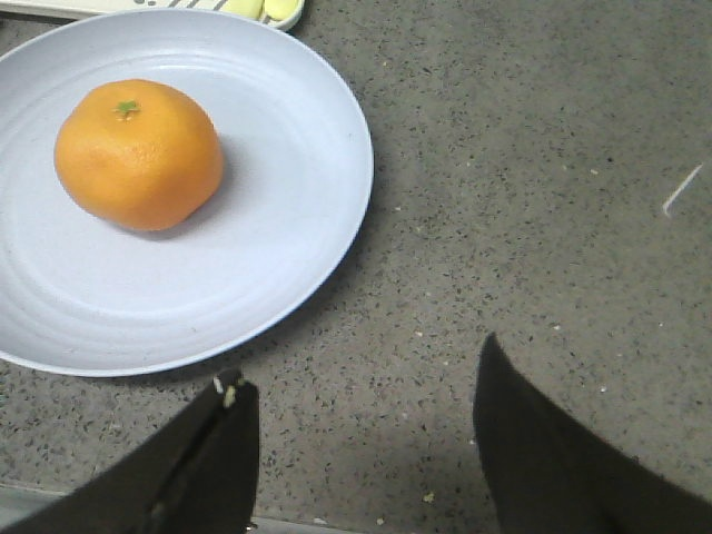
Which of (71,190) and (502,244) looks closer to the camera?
(71,190)

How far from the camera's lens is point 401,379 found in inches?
10.05

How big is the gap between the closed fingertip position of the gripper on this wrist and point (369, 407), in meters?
0.137

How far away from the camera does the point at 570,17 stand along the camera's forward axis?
1.281ft

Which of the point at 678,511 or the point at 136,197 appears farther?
the point at 136,197

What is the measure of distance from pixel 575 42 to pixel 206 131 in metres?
0.264

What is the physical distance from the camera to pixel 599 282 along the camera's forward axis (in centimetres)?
28.6

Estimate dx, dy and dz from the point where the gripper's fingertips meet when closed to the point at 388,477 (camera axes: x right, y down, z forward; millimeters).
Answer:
(12, 63, 117)

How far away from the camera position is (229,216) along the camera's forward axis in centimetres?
29.7

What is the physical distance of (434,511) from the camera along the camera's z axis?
0.228 metres

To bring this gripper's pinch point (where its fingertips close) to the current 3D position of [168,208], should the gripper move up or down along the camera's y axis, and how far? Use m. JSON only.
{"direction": "up", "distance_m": 0.053}

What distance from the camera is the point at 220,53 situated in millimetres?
335

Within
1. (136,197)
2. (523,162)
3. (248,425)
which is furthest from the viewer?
(523,162)

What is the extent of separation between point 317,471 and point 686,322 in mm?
196

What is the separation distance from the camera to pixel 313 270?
0.852ft

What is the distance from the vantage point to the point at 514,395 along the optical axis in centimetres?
9.5

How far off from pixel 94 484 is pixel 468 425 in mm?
199

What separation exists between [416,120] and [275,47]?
0.095m

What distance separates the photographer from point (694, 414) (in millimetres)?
254

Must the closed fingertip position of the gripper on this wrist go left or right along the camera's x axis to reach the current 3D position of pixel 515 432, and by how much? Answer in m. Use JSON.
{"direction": "right", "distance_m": 0.024}

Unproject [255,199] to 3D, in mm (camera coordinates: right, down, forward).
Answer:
(-54, -30, 302)

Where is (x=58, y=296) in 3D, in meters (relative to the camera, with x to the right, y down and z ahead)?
(-0.143, 0.021, 0.268)

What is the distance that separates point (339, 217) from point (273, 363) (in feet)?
0.257

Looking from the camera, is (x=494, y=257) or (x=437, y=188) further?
(x=437, y=188)

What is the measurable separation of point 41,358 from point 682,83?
401 millimetres

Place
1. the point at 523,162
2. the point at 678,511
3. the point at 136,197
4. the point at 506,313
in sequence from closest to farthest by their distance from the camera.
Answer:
the point at 678,511, the point at 136,197, the point at 506,313, the point at 523,162

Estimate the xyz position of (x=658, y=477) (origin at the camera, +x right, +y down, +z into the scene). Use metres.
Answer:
(0.040, 0.029, 0.072)
